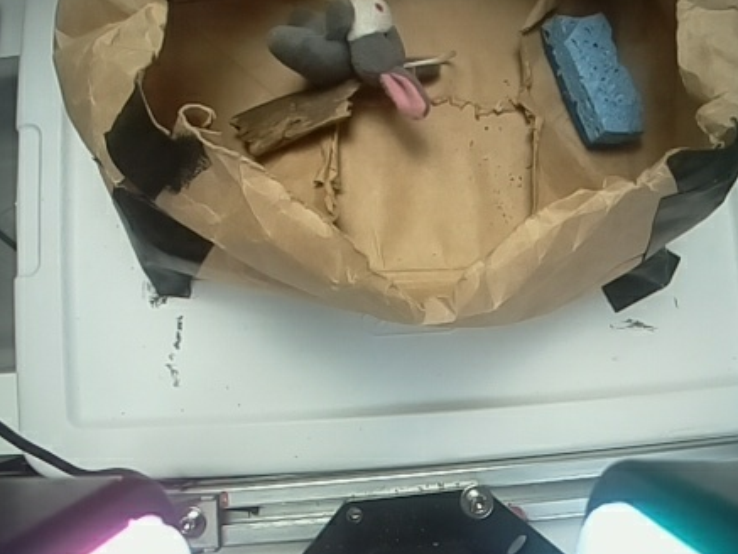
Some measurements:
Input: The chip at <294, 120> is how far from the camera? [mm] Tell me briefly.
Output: The chip at <294, 120> is at a depth of 277 mm.
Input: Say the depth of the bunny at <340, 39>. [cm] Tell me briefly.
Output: The camera sees the bunny at <340, 39> at a depth of 25.9 cm.
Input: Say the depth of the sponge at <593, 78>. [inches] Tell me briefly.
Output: Measured from the camera, the sponge at <593, 78> is 10.7 in away.
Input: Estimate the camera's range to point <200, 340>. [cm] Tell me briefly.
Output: Point <200, 340> appears at a camera distance of 27.8 cm.
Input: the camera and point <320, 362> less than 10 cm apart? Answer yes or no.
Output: no
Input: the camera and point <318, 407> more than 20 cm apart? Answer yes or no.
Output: yes
